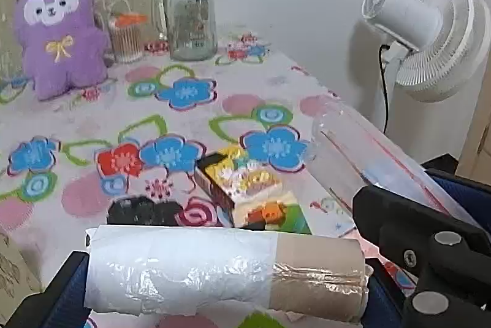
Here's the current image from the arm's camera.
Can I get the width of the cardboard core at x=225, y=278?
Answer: Approx. 2.2 cm.
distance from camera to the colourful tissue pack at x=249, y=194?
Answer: Approx. 30.5 cm.
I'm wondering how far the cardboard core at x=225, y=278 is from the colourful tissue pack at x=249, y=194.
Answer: Approx. 20.4 cm.
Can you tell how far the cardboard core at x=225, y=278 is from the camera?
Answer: Approx. 10.2 cm.
